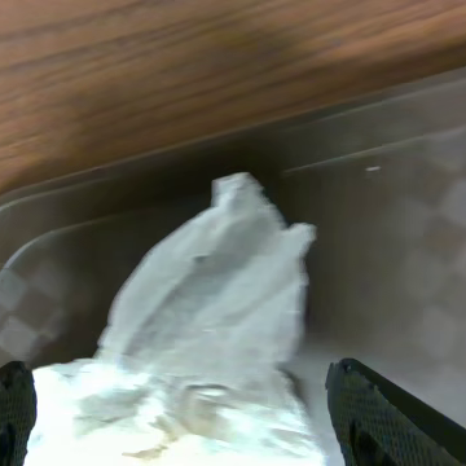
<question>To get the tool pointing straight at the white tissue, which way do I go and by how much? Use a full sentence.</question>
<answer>Aligning the claw with the white tissue in the gripper's frame takes 0.1 cm to the right and 1.6 cm down.</answer>
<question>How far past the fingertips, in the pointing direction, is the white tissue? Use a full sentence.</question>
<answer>For the fingertips to be even with the white tissue, the arm must advance 1.0 cm.</answer>
